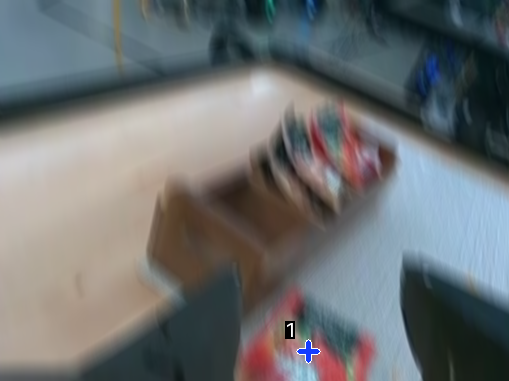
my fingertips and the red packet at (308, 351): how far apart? 159 mm
